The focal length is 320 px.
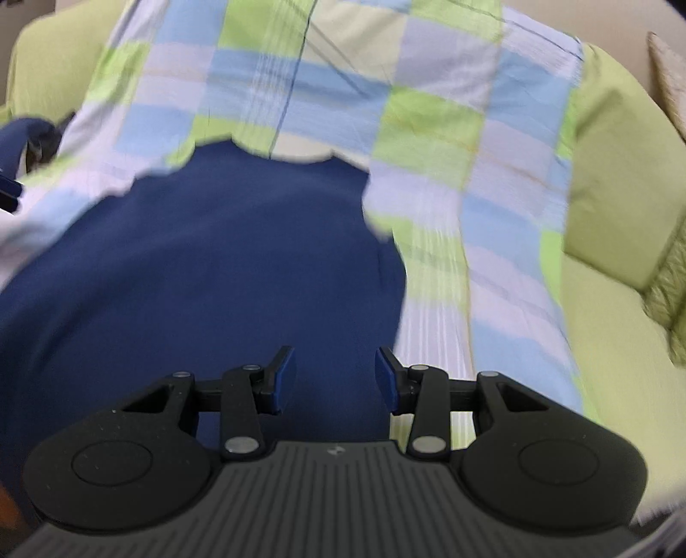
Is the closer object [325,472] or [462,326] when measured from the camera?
[325,472]

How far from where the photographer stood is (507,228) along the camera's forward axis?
479mm

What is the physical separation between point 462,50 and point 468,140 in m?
0.172

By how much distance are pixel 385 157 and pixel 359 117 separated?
8.7cm

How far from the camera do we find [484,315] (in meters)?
0.305

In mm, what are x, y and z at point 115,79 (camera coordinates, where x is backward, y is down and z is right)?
(-458, -409, -466)

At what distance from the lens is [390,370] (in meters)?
0.101

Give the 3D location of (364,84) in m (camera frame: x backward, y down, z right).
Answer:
(-0.495, -0.335, 0.051)

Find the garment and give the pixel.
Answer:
[214, 266]

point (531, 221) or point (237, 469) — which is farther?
point (531, 221)

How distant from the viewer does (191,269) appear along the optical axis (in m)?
0.248

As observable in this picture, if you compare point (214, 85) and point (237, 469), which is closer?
point (237, 469)

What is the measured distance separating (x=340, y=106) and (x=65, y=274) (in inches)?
19.59

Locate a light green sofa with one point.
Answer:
(609, 344)

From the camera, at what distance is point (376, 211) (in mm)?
433

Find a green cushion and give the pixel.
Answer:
(622, 180)

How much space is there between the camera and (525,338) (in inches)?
11.43

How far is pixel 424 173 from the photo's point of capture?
20.41 inches

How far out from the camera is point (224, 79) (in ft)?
1.654

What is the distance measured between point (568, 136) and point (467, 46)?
0.802 feet

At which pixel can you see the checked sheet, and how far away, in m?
[428,128], 0.499 m
